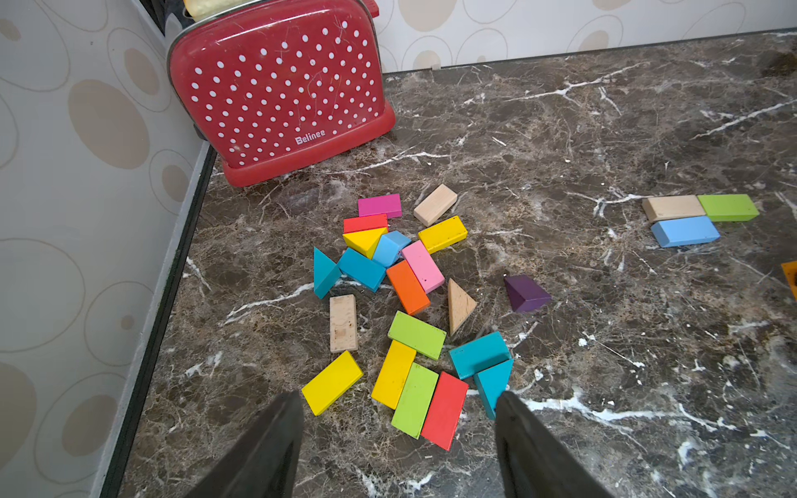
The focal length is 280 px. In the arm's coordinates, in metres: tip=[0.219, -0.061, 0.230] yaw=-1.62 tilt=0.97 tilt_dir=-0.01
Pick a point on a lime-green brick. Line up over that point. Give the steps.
Lime-green brick: at (421, 379)
Where the gripper would land: (407, 408)
Offset right in the image ≈ 0.016 m
Offset up in the image ≈ 0.025 m
Image right, in the arm's axes = (cos(yaw), sin(yaw)) = (cos(-1.62), sin(-1.62)) = (-0.049, -0.999)
Image up, in the arm's axes = (-sin(yaw), cos(yaw)) = (0.999, -0.049)
Move = offset right × image right + offset up × image up = 0.016 × (-0.049, -0.999) + 0.025 × (0.999, -0.049) = (0.024, -0.017) m
New position = tip + move = (0.219, -0.061) + (0.024, -0.017) = (0.243, -0.078) m
Distance to move = √(0.024² + (-0.017)²) = 0.029 m
Already lined up (within 0.02 m)? 0.029 ≥ 0.02, so no
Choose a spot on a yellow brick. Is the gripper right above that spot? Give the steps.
Yellow brick: at (341, 374)
Where the gripper would land: (407, 408)
Offset right in the image ≈ -0.070 m
Offset up in the image ≈ 0.030 m
Image right, in the arm's axes = (cos(yaw), sin(yaw)) = (cos(-1.62), sin(-1.62)) = (-0.049, -0.999)
Image up, in the arm's axes = (-sin(yaw), cos(yaw)) = (0.999, -0.049)
Move = offset right × image right + offset up × image up = -0.070 × (-0.049, -0.999) + 0.030 × (0.999, -0.049) = (0.033, 0.068) m
New position = tip + move = (0.219, -0.061) + (0.033, 0.068) = (0.252, 0.007) m
Distance to move = √(0.033² + 0.068²) = 0.076 m
Lined up (within 0.02 m)? 0.076 ≥ 0.02, so no
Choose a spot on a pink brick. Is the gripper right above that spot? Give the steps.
Pink brick: at (416, 255)
Where the gripper would land: (407, 408)
Offset right in the image ≈ 0.015 m
Offset up in the image ≈ 0.161 m
Image right, in the arm's axes = (cos(yaw), sin(yaw)) = (cos(-1.62), sin(-1.62)) = (-0.049, -0.999)
Image up, in the arm's axes = (-sin(yaw), cos(yaw)) = (0.999, -0.049)
Move = offset right × image right + offset up × image up = 0.015 × (-0.049, -0.999) + 0.161 × (0.999, -0.049) = (0.160, -0.023) m
New position = tip + move = (0.219, -0.061) + (0.160, -0.023) = (0.379, -0.084) m
Distance to move = √(0.160² + (-0.023)²) = 0.162 m
Lined up (within 0.02 m)? 0.162 ≥ 0.02, so no
